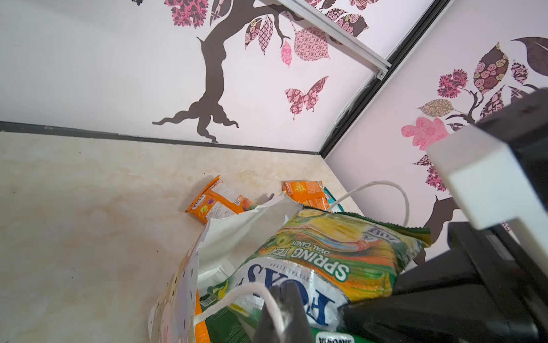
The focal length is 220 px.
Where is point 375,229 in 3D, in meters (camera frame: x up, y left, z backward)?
(-0.046, -0.087, -0.188)

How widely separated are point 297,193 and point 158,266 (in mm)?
417

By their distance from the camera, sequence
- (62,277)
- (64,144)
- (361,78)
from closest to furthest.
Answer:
1. (62,277)
2. (64,144)
3. (361,78)

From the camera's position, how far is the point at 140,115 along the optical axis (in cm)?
57.3

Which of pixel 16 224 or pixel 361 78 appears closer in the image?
pixel 16 224

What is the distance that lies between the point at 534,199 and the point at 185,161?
2.018 ft

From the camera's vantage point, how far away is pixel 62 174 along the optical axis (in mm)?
429

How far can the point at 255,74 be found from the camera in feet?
2.140

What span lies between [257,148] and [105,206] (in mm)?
519

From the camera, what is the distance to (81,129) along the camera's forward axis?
0.521 m

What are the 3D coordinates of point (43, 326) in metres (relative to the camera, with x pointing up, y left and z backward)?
(-0.185, 0.295, -0.296)

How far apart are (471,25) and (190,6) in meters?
0.821

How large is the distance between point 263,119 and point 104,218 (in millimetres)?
527

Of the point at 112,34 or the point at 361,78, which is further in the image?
the point at 361,78

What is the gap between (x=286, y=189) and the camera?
28.07 inches

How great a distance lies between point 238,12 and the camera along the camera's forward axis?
0.518 metres

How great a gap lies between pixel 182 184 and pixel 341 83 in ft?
2.154

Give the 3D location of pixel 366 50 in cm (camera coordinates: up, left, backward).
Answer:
(37.2, -30.6, -72.7)

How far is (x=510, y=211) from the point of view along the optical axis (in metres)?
0.078

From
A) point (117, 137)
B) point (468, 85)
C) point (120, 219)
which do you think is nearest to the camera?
point (120, 219)

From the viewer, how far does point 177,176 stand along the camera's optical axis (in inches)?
21.83

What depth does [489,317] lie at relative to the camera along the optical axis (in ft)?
0.317

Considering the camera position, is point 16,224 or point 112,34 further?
point 112,34
